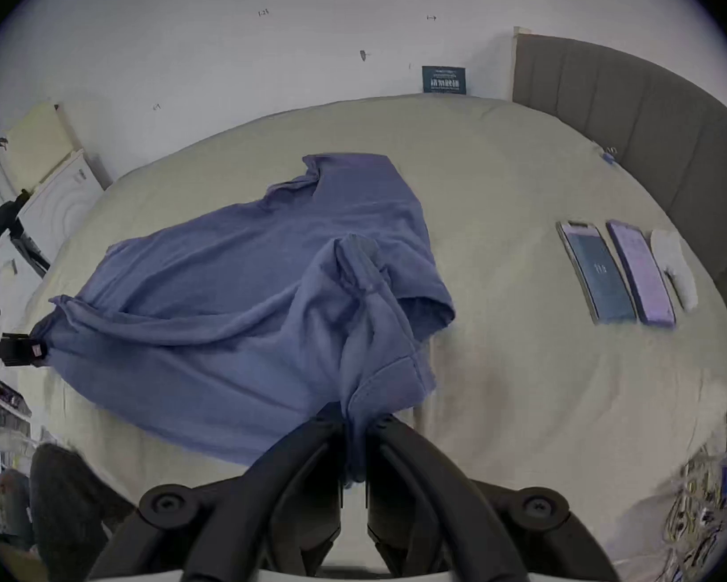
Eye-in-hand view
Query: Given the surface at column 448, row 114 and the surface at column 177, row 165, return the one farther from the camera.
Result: the surface at column 177, row 165
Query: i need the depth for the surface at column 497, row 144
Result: 38.8 centimeters
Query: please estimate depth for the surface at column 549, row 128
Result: 42.2 centimeters
